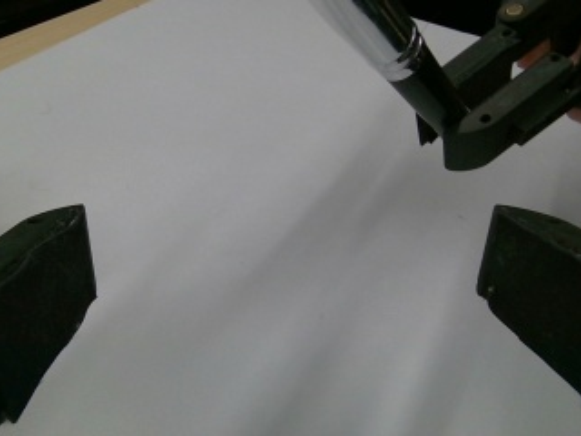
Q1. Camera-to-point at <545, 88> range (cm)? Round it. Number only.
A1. 12

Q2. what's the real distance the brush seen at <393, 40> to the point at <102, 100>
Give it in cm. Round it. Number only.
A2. 27

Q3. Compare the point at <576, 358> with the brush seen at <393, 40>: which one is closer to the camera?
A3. point at <576, 358>

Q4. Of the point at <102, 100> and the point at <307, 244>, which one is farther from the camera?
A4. point at <102, 100>

